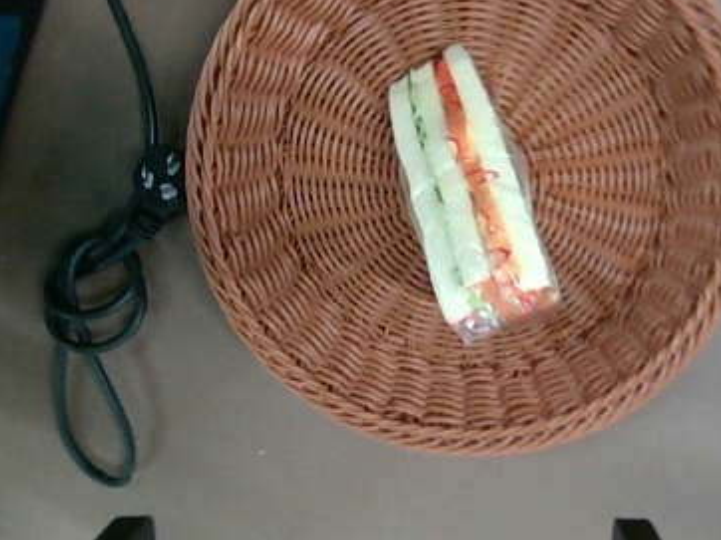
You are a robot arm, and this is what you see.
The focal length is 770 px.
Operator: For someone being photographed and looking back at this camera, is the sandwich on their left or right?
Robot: left
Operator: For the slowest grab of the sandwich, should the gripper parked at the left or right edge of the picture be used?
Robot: left
